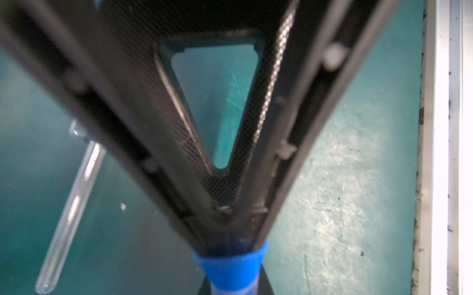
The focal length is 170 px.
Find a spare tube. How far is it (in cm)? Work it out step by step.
Location: (72, 201)
Edges: (60, 215), (79, 222)
Apparent size = √((79 − 60)² + (222 − 215)²) = 20 px
Physical size ≈ 2.2 cm
Depth = focal length × physical size / apparent size = 170 × 2.2 / 20 = 18.7 cm
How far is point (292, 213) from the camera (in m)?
0.146
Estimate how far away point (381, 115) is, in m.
0.148
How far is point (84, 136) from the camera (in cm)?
19.3
